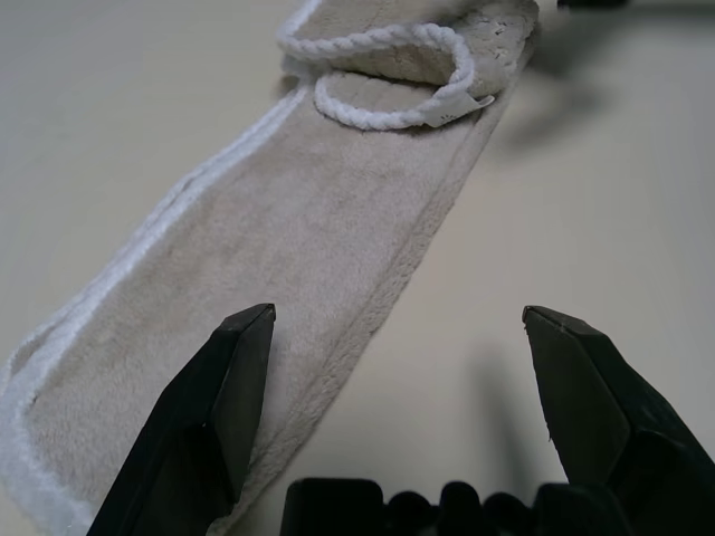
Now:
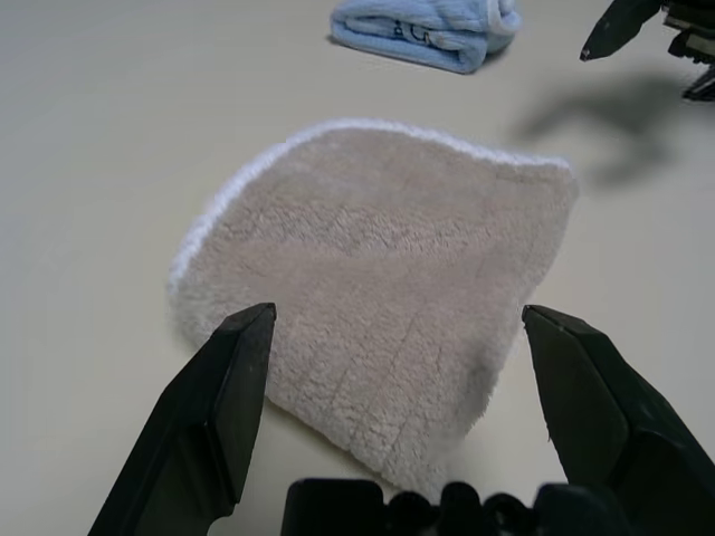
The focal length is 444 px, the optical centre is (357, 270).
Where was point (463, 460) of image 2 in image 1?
[484, 206]
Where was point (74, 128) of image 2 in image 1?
[127, 28]
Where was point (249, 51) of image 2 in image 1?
out of view
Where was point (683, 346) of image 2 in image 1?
[692, 116]
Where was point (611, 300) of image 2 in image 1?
[622, 92]
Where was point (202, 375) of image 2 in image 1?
on the gripper
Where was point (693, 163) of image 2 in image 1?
out of view
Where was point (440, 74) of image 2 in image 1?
out of view
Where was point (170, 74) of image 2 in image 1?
out of view
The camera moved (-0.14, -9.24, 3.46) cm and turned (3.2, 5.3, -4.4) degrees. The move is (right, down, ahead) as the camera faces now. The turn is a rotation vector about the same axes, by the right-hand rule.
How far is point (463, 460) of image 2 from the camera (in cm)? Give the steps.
In image 1: (484, 206)
Lens distortion: small
Without the rotation = (484, 206) rotated by (-3.2, -5.3, 4.4) degrees = (443, 240)
Parallax in y = 240 - 460 = -220 px
Pixels from centre = 240 - 270 = -30 px
Depth = (focal length * move down - pixels from centre * move ahead) / parallax = (444 * (-9.24) - (-30) * 3.46) / (-220) = (-4102.56 - (-103.8)) / (-220) = -3998.76 / (-220) = 18.2 cm
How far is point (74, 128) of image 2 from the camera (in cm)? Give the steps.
In image 1: (127, 28)
Lens distortion: small
Without the rotation = (127, 28) rotated by (-3.2, -5.3, 4.4) degrees = (99, 29)
Parallax in y = 29 - 128 = -99 px
Pixels from centre = 29 - 270 = -241 px
Depth = (focal length * move down - pixels from centre * move ahead) / parallax = (444 * (-9.24) - (-241) * 3.46) / (-99) = (-4102.56 - (-833.86)) / (-99) = -3268.7 / (-99) = 33.0 cm
